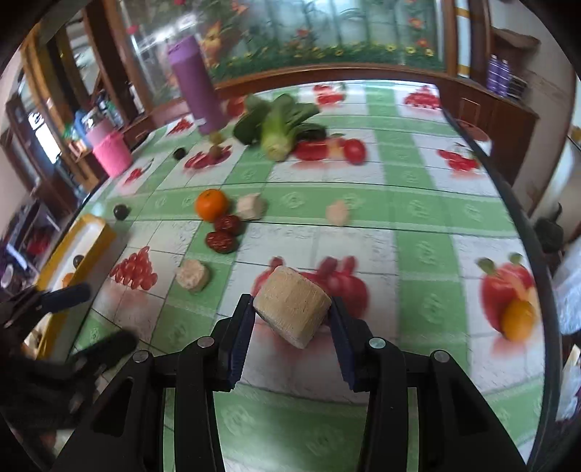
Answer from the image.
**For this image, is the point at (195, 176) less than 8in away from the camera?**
nope

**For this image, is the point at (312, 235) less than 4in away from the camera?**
nope

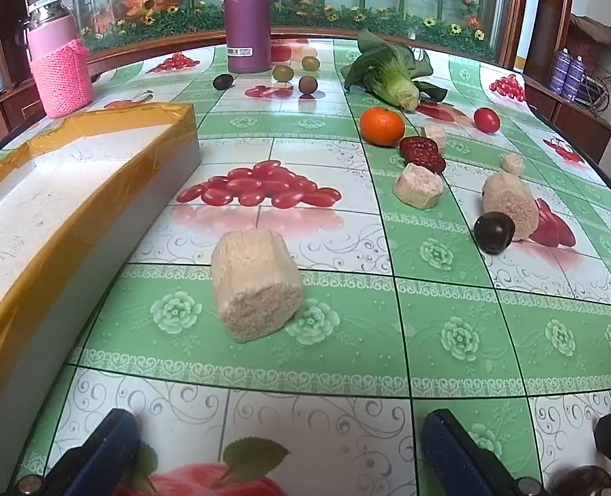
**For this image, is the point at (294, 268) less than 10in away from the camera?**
yep

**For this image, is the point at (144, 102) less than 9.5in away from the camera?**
nope

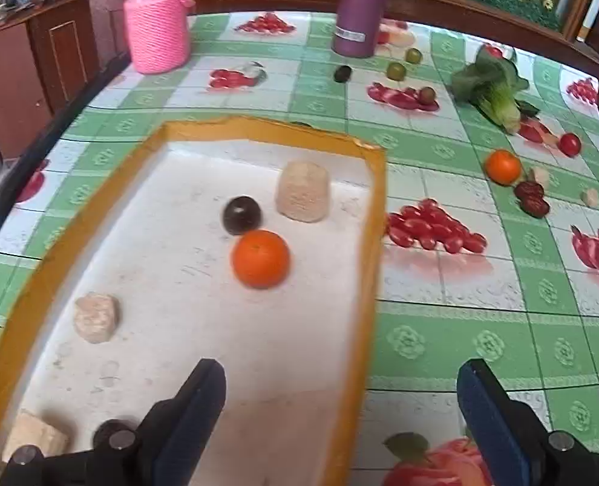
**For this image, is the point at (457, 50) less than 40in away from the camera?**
yep

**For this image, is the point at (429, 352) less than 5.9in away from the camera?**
nope

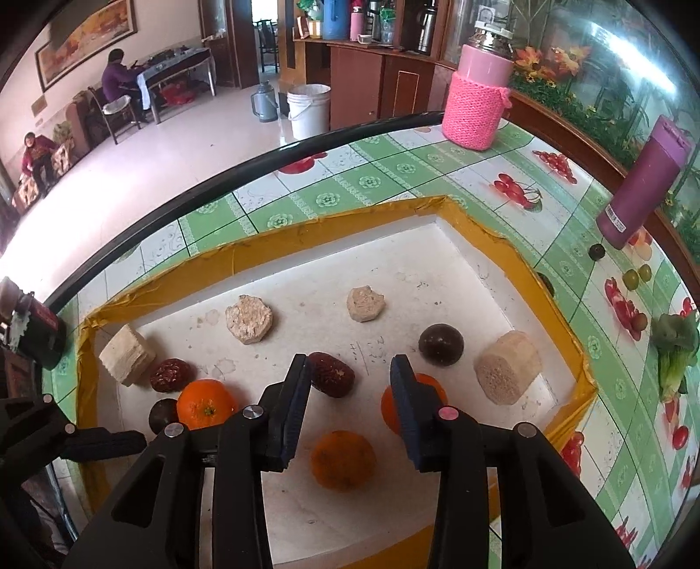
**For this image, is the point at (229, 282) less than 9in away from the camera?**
yep

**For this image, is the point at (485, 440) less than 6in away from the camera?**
yep

